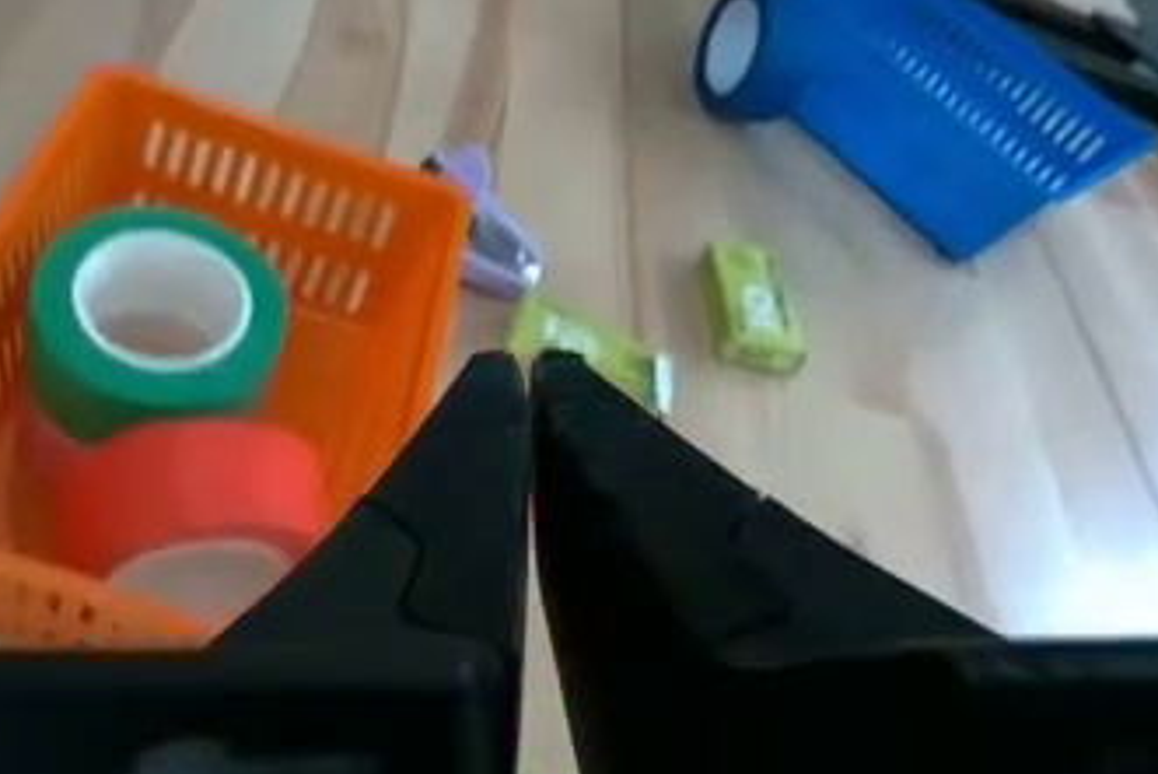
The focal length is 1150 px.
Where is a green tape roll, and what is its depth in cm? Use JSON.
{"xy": [155, 295], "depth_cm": 28.0}
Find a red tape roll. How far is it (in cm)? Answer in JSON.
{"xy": [187, 502], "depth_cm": 22.6}
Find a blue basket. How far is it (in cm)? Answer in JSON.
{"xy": [862, 50], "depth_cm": 48.7}
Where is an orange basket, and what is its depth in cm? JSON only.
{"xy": [358, 225], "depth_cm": 33.4}
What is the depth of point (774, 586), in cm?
6.5
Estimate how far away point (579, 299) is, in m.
0.397
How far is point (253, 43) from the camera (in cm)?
43.9
